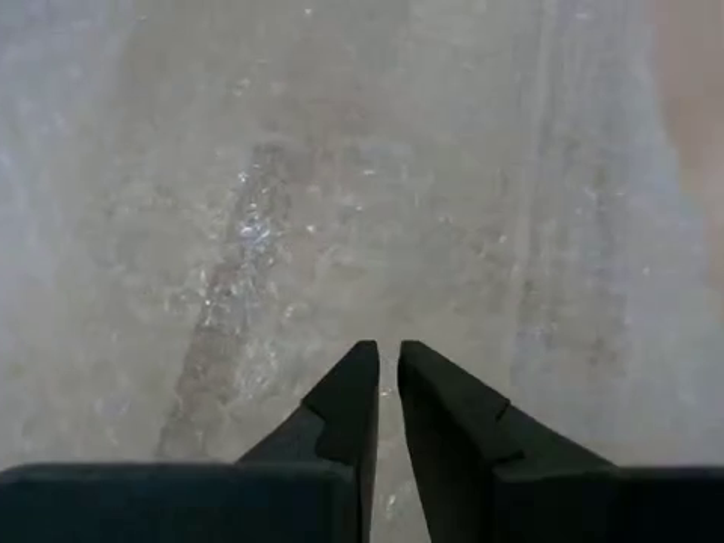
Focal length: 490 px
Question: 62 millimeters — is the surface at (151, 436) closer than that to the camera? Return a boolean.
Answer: False

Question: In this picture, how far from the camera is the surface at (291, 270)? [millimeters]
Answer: 146 millimeters.

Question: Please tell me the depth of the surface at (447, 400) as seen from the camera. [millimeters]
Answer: 75 millimeters.

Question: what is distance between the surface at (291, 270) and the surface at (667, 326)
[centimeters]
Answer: 13.7 centimeters.

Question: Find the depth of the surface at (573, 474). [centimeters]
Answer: 4.2 centimeters.

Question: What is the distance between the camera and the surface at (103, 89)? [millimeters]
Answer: 144 millimeters.

